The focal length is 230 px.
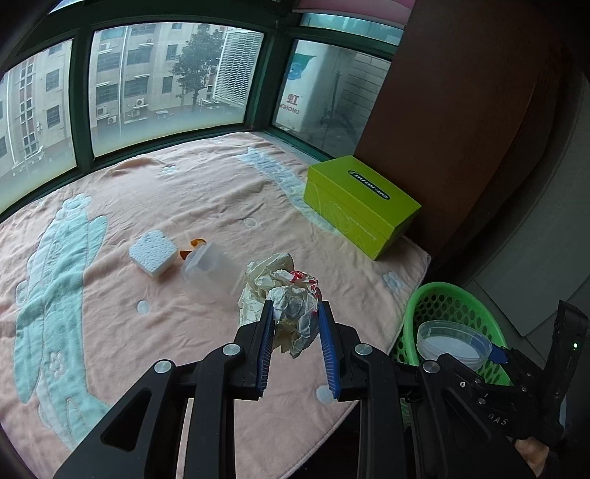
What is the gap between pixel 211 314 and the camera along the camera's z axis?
265mm

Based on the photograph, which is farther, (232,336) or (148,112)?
(148,112)

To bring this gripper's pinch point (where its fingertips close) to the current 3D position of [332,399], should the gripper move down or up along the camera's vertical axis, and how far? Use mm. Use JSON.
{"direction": "down", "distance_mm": 139}

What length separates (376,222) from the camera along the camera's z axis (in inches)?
14.33

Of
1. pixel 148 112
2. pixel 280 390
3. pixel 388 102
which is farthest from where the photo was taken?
pixel 148 112

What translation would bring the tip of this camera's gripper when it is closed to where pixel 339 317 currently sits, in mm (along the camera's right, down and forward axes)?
(63, 58, 176)

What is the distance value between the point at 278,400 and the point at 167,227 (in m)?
0.31

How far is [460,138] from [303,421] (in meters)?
0.53

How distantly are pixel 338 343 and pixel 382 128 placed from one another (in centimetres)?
48.8

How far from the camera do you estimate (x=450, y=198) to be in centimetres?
38.8

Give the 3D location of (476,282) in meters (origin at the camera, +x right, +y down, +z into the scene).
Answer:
(0.621, 0.108, 0.587)

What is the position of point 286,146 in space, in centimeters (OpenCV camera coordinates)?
(-2.6, -35.4, 71.3)

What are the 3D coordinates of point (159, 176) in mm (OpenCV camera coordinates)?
(-311, -172, 436)

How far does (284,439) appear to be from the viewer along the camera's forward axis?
18.0cm

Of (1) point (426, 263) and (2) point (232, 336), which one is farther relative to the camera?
(1) point (426, 263)

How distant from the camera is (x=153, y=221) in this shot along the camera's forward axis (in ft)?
1.12

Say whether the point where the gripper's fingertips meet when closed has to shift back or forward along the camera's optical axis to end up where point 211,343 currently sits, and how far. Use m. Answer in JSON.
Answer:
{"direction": "forward", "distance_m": 0.109}

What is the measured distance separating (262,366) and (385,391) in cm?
4.3

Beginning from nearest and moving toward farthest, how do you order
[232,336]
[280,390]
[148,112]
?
[280,390], [232,336], [148,112]

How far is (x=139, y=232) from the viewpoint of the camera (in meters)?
0.32

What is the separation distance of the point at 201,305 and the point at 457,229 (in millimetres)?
515

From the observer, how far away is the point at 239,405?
0.647ft

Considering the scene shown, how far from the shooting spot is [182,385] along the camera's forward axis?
63 millimetres

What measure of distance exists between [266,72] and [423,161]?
1.979 feet

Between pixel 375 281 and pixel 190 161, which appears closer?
pixel 375 281

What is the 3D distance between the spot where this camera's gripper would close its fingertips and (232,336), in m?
0.16

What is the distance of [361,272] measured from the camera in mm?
375
